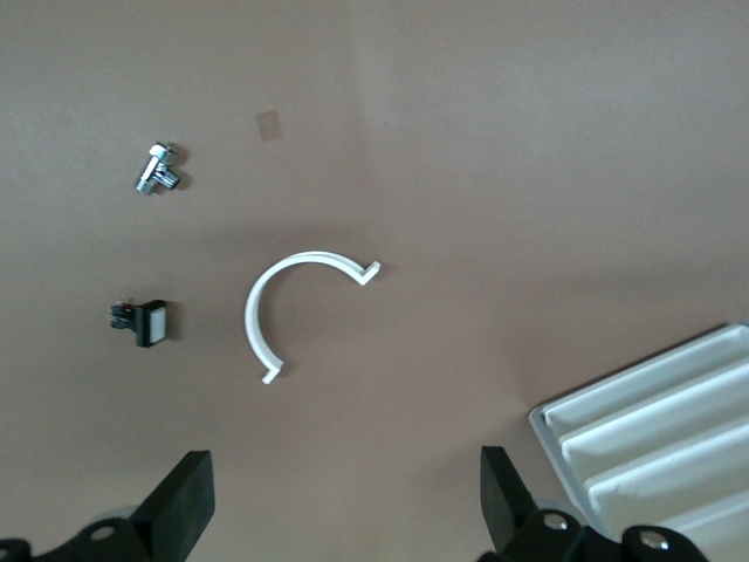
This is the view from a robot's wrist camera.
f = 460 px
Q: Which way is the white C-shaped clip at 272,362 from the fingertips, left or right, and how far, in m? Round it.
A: Left: 0.12 m.
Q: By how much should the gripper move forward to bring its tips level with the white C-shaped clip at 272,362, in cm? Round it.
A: 37 cm.
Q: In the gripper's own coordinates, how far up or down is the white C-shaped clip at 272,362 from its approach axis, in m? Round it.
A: Down: 0.06 m.
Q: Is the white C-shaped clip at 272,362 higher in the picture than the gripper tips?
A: Yes.
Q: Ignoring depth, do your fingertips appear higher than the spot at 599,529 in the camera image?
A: Yes.
